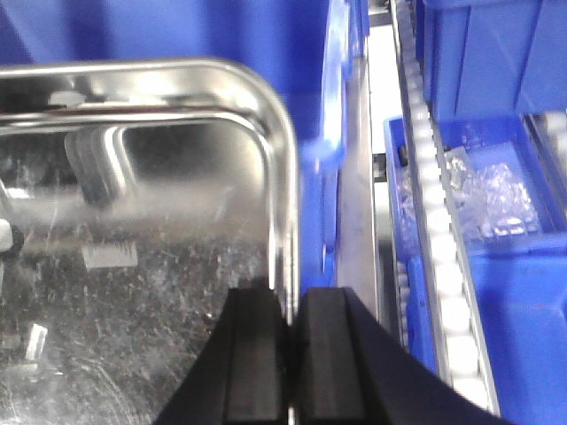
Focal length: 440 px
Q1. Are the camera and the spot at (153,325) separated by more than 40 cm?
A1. no

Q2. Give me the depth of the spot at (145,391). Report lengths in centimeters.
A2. 16.7 cm

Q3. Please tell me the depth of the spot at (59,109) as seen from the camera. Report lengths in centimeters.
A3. 19.5 cm

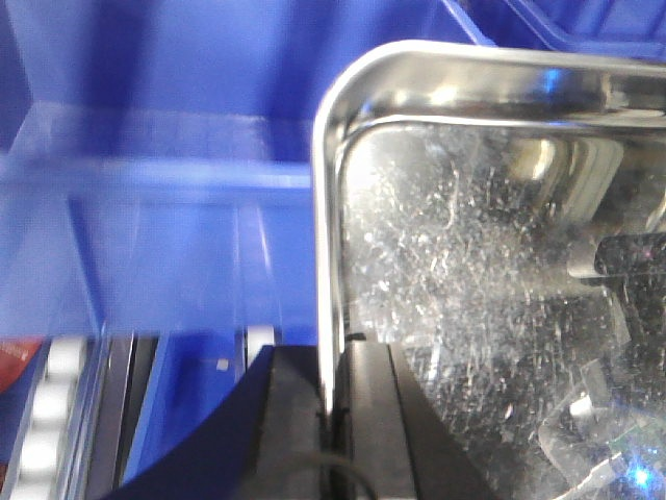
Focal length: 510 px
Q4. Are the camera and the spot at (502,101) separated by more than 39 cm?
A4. no

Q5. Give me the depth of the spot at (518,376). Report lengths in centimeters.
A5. 15.0 cm

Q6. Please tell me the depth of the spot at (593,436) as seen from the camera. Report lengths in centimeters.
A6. 15.3 cm

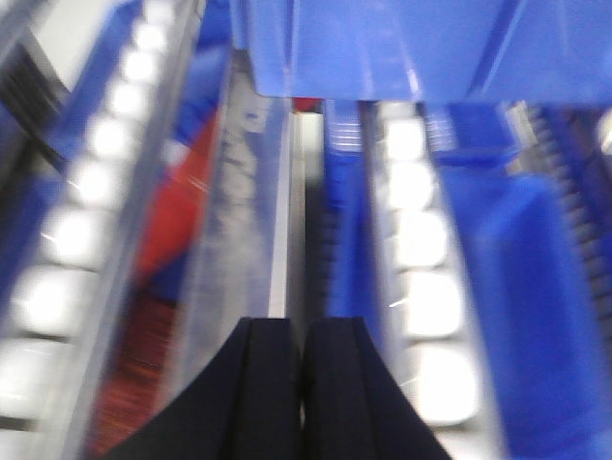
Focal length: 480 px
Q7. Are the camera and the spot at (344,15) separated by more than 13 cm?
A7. yes

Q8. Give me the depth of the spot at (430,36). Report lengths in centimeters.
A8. 26.4 cm

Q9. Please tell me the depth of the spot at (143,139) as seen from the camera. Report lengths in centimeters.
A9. 29.1 cm

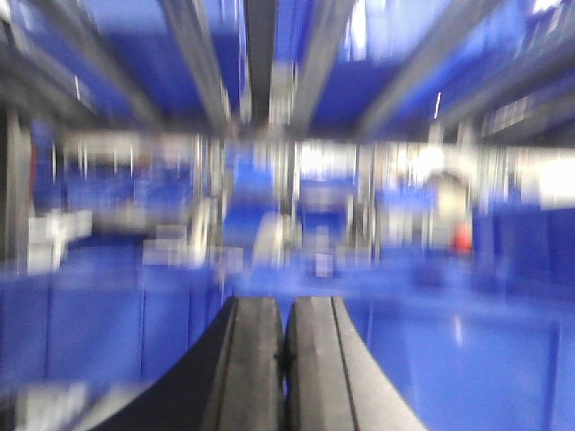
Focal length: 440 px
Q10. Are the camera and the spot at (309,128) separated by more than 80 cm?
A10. yes

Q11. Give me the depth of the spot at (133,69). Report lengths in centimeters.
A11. 78.5 cm

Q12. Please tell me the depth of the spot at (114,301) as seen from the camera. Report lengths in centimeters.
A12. 64.2 cm

